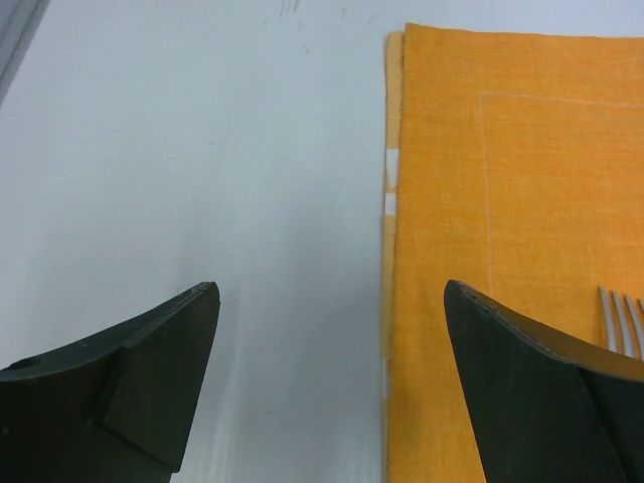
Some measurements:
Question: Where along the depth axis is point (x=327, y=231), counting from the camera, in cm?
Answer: Roughly 20.6 cm from the viewpoint.

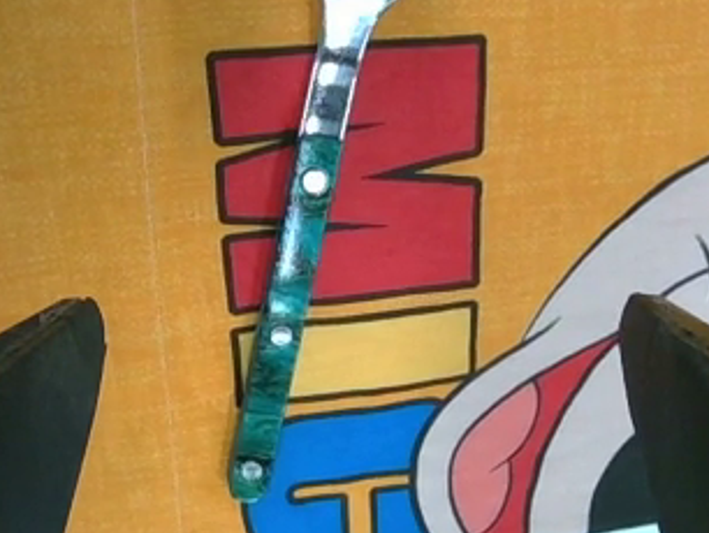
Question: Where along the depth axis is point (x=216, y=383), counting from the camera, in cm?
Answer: Roughly 26.5 cm from the viewpoint.

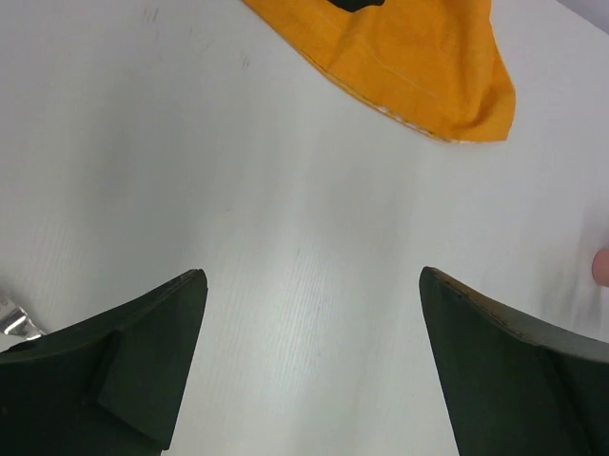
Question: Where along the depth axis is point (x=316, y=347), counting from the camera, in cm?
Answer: Roughly 40.7 cm from the viewpoint.

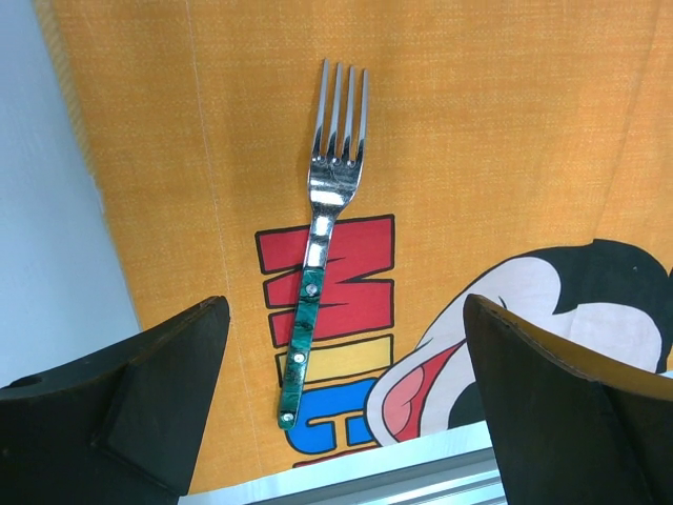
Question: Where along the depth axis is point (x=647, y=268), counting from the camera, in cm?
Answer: Roughly 29.6 cm from the viewpoint.

